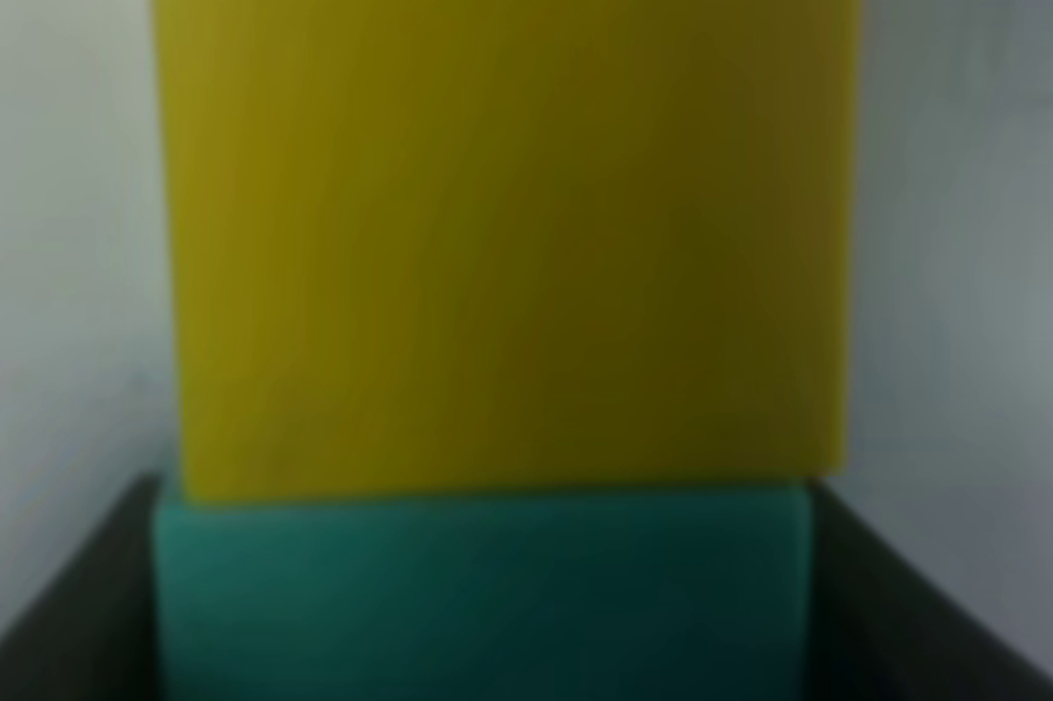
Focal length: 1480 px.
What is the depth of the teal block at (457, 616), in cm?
10.2
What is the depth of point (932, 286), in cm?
12.8
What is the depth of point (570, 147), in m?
0.096
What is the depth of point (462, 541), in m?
0.101
